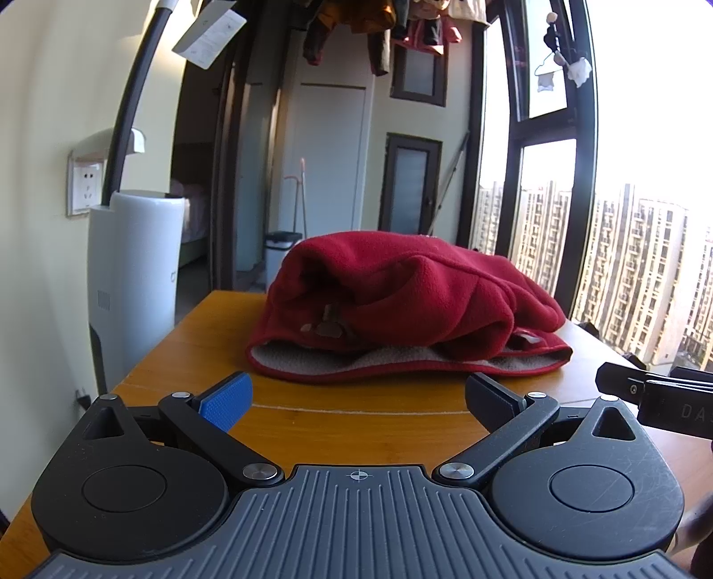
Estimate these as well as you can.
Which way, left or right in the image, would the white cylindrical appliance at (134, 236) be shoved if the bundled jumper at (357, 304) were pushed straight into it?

left

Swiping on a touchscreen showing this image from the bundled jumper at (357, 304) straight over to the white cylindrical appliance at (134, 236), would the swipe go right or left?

left

